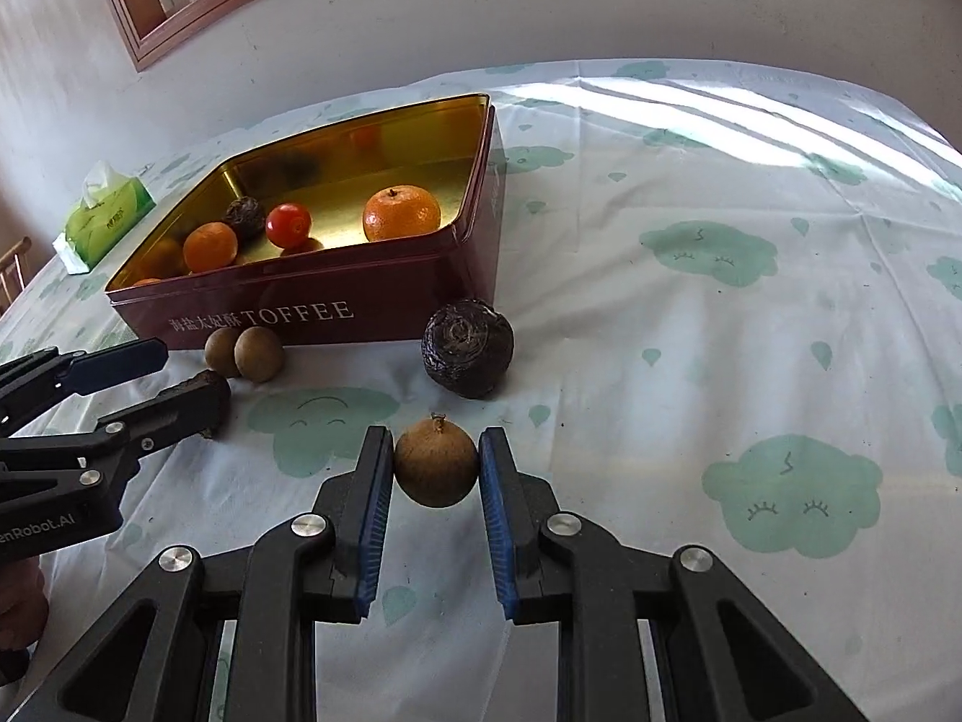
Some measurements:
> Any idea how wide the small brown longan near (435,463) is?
2.3 cm
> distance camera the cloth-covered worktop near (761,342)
14.1 cm
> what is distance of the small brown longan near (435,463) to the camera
11.0 cm
